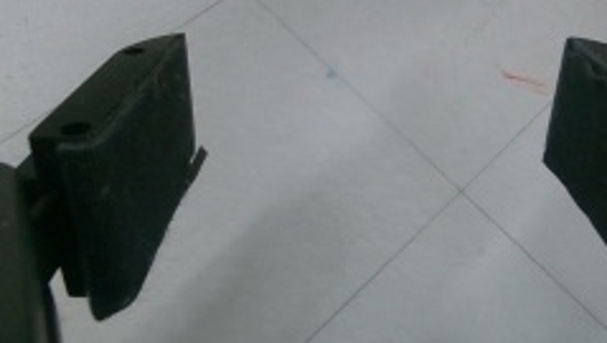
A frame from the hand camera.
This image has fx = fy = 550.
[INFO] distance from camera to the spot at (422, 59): 16.2 centimetres
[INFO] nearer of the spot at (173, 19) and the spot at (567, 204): the spot at (567, 204)
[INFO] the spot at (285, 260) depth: 13.9 centimetres
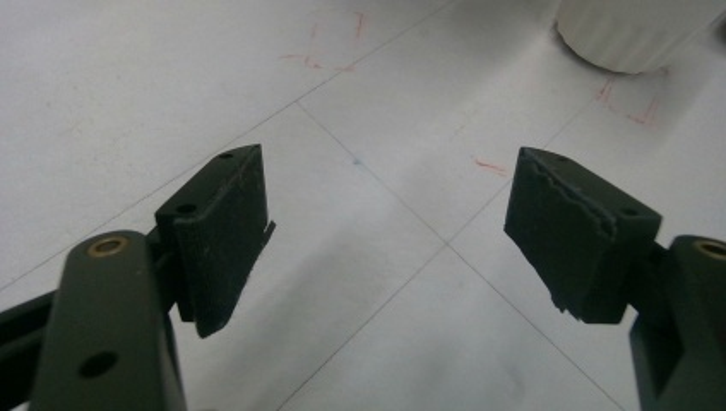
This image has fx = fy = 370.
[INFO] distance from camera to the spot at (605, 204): 7.1 centimetres
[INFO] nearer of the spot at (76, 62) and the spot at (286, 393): the spot at (286, 393)
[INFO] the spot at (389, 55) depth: 18.6 centimetres
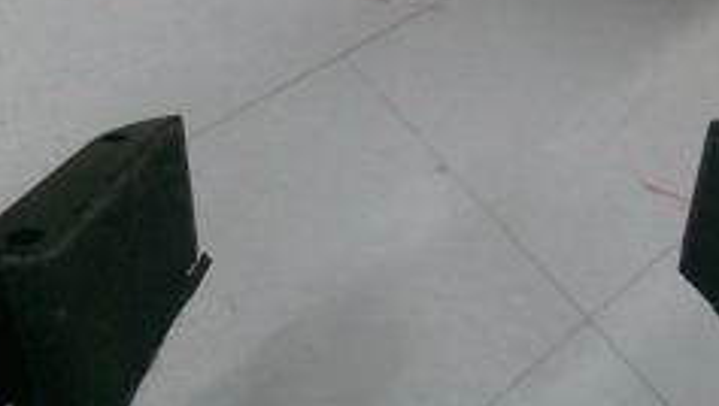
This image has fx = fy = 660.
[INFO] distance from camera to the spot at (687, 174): 16.5 centimetres
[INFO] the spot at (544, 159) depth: 16.5 centimetres
